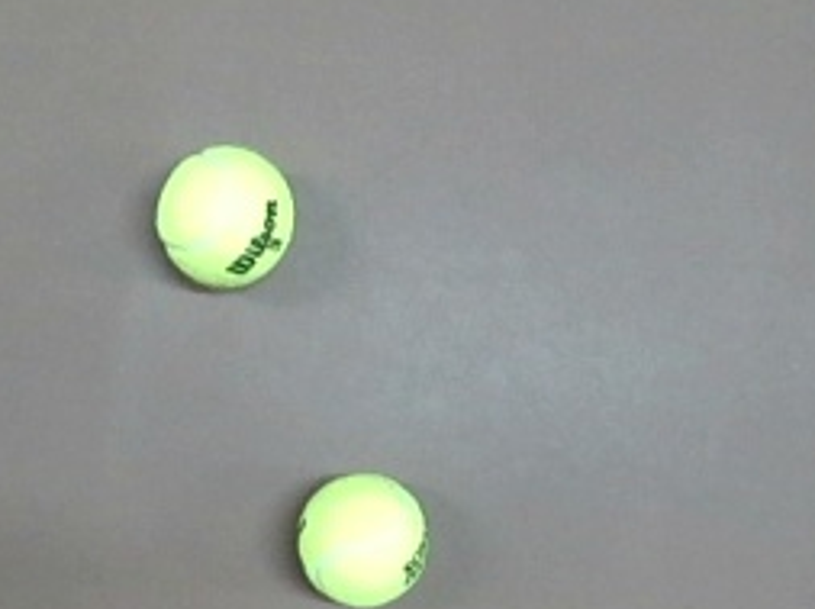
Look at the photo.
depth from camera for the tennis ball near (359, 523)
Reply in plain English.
The camera sees the tennis ball near (359, 523) at a depth of 61.7 centimeters.

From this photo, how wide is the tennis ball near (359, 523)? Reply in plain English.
A grasp on the tennis ball near (359, 523) requires a jaw opening of about 6.4 centimeters.

